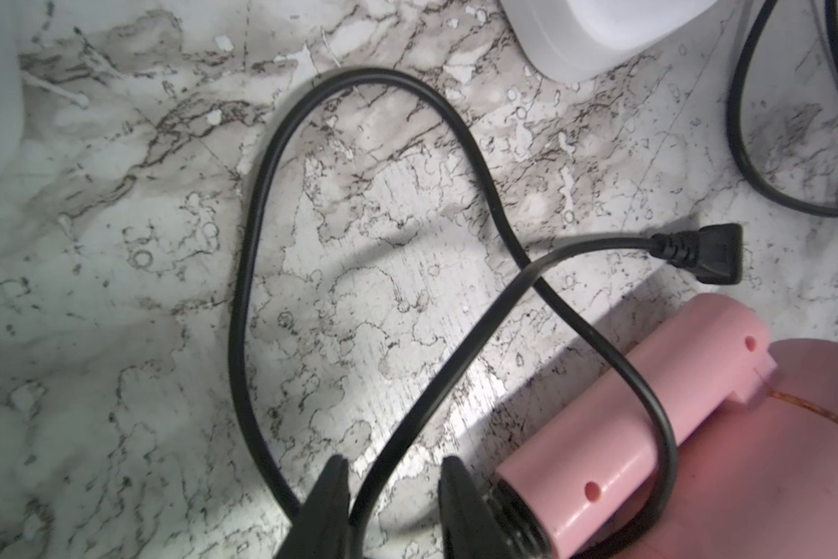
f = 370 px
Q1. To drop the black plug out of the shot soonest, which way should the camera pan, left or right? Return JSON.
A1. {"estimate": "left"}

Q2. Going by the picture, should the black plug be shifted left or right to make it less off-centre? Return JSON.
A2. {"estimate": "left"}

